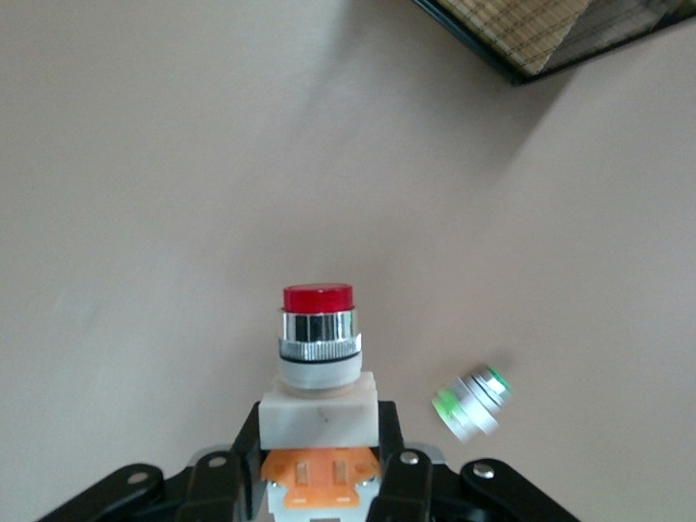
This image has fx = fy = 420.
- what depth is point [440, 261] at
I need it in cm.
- About 35.6 centimetres
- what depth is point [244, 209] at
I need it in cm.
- About 33.1 centimetres
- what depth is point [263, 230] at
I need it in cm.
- About 33.6 centimetres
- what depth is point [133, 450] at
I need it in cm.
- About 37.6 centimetres
